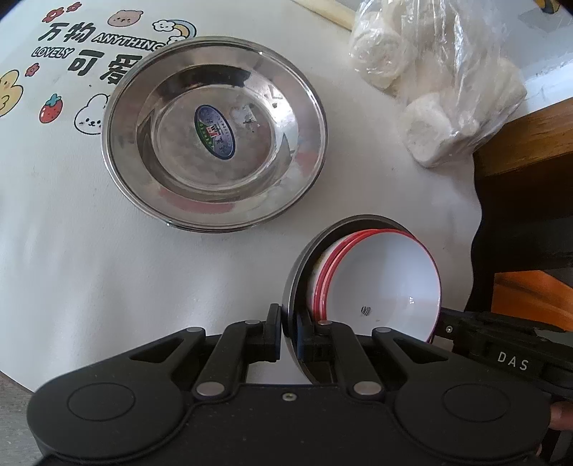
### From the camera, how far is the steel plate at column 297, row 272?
0.146m

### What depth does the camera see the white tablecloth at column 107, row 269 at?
0.155m

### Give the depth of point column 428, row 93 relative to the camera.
0.206m

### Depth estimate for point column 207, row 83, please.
0.178m

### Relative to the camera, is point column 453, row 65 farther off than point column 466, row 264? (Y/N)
N

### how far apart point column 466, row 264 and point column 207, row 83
0.342m

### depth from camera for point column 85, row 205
0.151m

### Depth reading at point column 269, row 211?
0.171m

